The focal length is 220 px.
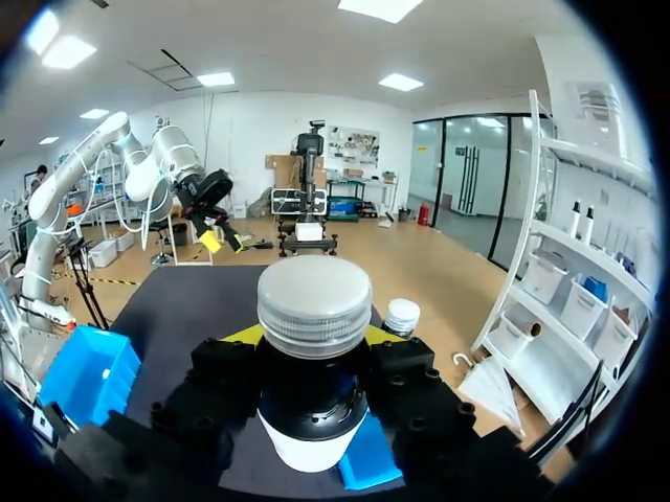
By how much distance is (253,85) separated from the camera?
3.161m

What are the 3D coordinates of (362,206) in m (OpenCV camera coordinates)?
(0.821, -0.776, 4.432)

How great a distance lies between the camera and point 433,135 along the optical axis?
3.855m

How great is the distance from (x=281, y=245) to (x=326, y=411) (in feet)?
8.189

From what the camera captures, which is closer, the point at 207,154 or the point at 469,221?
the point at 469,221

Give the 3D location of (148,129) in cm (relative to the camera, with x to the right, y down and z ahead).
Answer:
(-362.6, -240.8, 305.1)

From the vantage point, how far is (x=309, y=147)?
2.341 m

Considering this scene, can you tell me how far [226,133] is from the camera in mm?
3613

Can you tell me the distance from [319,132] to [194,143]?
8.344ft

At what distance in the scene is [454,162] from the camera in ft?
11.228

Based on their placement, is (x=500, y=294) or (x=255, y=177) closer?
(x=500, y=294)

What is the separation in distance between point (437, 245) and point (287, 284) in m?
3.599

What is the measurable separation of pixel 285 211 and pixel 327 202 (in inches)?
33.62

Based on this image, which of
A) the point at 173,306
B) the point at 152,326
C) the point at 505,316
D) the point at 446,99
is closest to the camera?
the point at 152,326

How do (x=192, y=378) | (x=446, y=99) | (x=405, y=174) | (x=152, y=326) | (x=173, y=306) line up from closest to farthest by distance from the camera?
(x=192, y=378) < (x=152, y=326) < (x=173, y=306) < (x=446, y=99) < (x=405, y=174)

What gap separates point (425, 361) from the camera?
0.231 ft

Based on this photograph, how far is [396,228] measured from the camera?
3817 millimetres

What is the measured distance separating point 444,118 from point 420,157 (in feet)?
3.690

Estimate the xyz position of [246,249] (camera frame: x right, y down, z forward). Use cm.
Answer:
(-95.1, 6.1, 267.1)

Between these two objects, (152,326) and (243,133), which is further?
(243,133)

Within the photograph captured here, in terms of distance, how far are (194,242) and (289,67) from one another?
9.665 feet

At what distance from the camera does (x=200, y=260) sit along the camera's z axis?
2263mm

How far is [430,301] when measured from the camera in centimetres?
181.7
